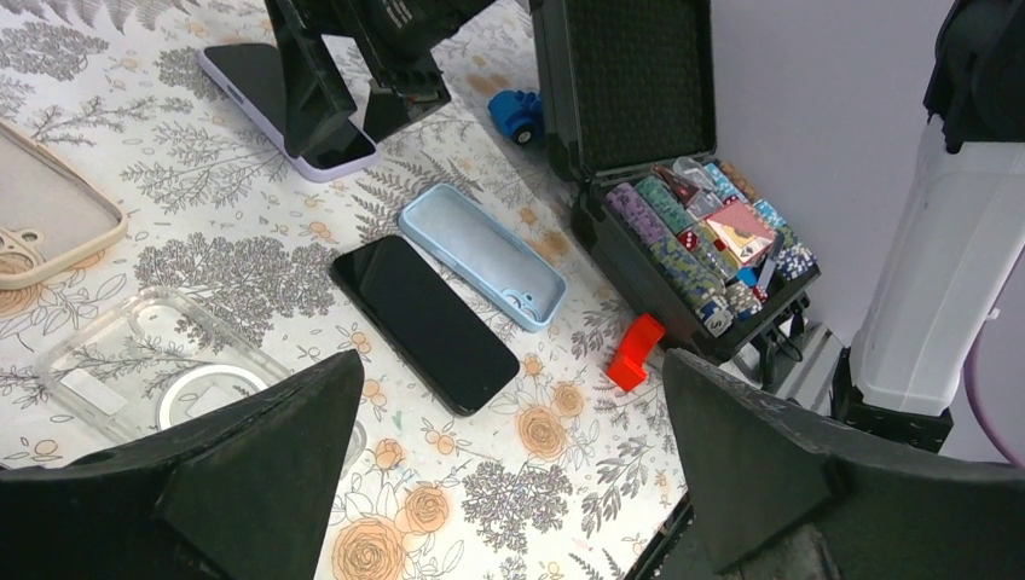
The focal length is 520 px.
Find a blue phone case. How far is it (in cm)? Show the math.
Pixel: (442, 220)
Edges: (416, 199), (556, 310)
Size in the image = √((556 - 416)² + (310 - 199)²) = 179 px
Actual size ≈ 15.5 cm
Distance from the camera = focal length × actual size / size in the image = 520 × 15.5 / 179 = 45.0 cm
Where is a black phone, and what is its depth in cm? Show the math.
Pixel: (439, 335)
Edges: (357, 249), (493, 394)
Size in the image = √((493 - 357)² + (394 - 249)²) = 199 px
Actual size ≈ 14.6 cm
Distance from the camera = focal length × actual size / size in the image = 520 × 14.6 / 199 = 38.2 cm
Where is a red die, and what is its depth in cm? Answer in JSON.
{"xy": [688, 238], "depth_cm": 50.8}
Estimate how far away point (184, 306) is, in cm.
30.4
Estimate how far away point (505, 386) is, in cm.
38.8
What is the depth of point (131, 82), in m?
0.375
